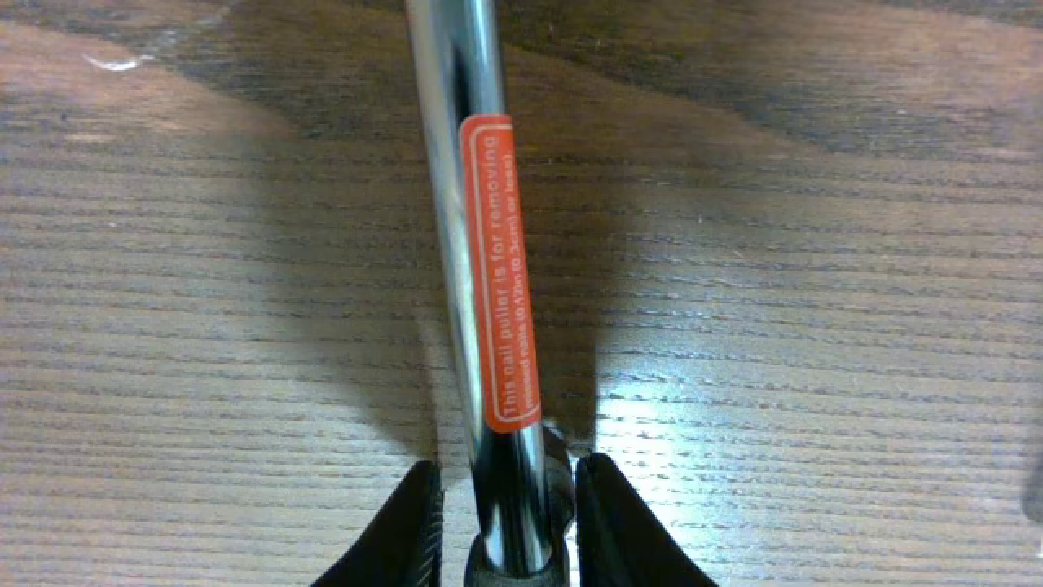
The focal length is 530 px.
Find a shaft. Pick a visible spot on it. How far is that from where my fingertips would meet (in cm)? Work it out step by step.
Where the fingertips would meet: pixel (520, 481), depth ≈ 9.5 cm
Shaft: pixel (453, 39), depth ≈ 6.2 cm
Ahead = object depth - fingertip depth = 6.2 - 9.5 = -3.3 cm
Right of the fingertips ≈ -0.7 cm
Down from the fingertips ≈ -6.4 cm
Distance = √(ahead² + right² + down²) = √((-3.3)² + (-0.7)² + (-6.4)²) = 7.2 cm
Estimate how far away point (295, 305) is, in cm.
9.1
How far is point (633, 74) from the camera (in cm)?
7.8
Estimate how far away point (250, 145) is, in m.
0.08
